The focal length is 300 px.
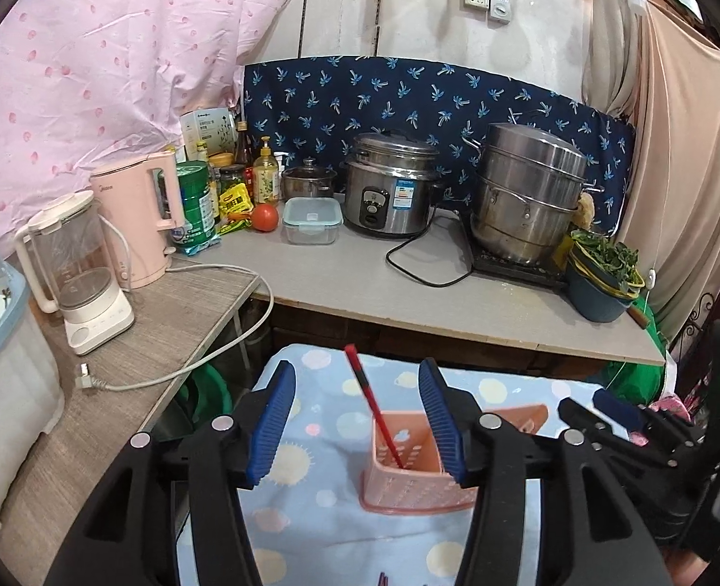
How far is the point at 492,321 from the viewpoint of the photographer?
550 millimetres

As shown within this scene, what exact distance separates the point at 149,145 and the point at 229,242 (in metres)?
0.368

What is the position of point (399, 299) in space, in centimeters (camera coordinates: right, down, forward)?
(7.8, 1.3, 58.1)

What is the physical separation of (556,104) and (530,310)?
72.5cm

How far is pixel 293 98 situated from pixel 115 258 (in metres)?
0.795

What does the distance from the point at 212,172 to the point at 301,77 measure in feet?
1.487

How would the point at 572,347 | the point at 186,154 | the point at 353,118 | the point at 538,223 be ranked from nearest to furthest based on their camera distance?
the point at 572,347, the point at 538,223, the point at 186,154, the point at 353,118

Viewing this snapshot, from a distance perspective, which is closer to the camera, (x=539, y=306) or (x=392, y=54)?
(x=539, y=306)

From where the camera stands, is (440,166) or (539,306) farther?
(440,166)

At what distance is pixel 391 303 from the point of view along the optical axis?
1.865ft

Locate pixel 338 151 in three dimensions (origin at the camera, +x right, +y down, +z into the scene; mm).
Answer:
(-77, -506, 970)

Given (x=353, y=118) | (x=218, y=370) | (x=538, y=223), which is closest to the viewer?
(x=538, y=223)

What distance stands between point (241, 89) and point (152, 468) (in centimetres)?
118.8

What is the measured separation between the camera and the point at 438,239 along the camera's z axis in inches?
32.99

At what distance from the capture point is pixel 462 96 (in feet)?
2.455

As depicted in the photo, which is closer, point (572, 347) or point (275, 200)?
point (572, 347)

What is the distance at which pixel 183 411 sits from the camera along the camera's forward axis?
0.525 meters

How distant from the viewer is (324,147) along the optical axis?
97.2 centimetres

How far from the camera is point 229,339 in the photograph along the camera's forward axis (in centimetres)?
61.9

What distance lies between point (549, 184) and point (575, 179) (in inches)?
3.06

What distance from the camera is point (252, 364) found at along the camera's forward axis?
2.388 feet

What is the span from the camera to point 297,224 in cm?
67.5

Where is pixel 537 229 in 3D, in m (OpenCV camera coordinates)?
(0.413, -0.146, 0.589)
